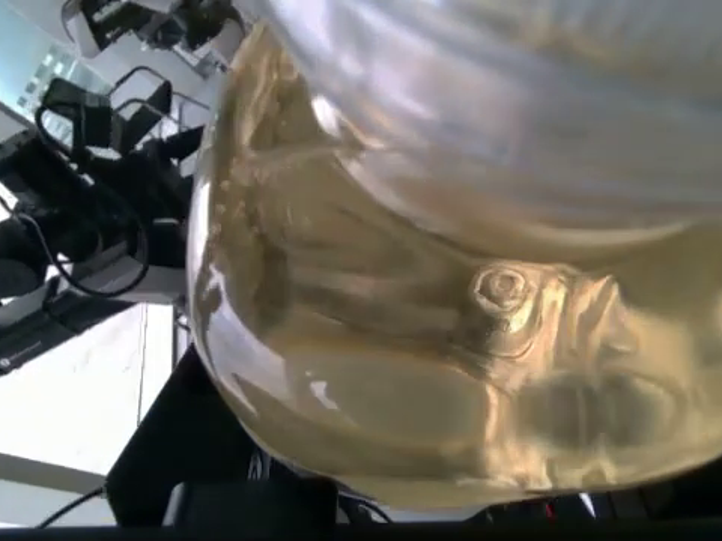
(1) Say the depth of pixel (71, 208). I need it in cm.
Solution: 55.0 centimetres
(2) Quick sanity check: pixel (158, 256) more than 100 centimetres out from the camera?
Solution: no
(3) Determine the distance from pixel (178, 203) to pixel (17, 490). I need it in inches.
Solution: 83.2 inches
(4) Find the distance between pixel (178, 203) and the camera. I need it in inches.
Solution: 23.0 inches
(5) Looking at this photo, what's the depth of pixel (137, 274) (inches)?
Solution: 23.0 inches
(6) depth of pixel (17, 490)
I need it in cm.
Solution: 201.5 centimetres
